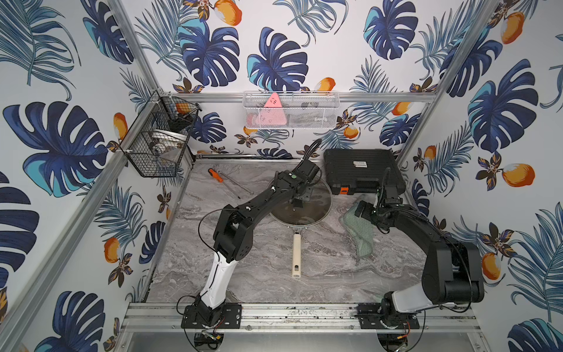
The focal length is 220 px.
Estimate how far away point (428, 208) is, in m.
1.023
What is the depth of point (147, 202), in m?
0.871
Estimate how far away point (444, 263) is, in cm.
45.3
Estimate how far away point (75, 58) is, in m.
0.581
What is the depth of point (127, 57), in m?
0.783
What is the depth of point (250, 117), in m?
0.900
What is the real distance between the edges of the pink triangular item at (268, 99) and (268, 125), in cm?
10.7
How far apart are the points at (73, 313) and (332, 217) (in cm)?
91.2
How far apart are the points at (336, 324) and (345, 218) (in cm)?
42.2
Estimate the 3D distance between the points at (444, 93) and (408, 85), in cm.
14.9
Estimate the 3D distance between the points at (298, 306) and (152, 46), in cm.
109.2
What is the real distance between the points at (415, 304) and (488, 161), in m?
0.527
